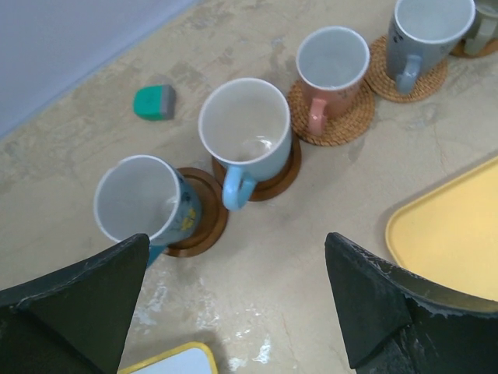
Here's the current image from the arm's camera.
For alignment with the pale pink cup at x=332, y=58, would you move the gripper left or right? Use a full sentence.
Relative to the end effector, the pale pink cup at x=332, y=58 falls on the right.
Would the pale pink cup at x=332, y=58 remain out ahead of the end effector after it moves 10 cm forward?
yep
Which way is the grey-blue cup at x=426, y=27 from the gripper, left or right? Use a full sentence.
Compared with the jaws, the grey-blue cup at x=426, y=27 is off to the right.
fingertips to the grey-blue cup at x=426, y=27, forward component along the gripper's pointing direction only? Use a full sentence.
In the gripper's forward direction, the gap from the tips to the grey-blue cup at x=426, y=27 measures 9.6 in.
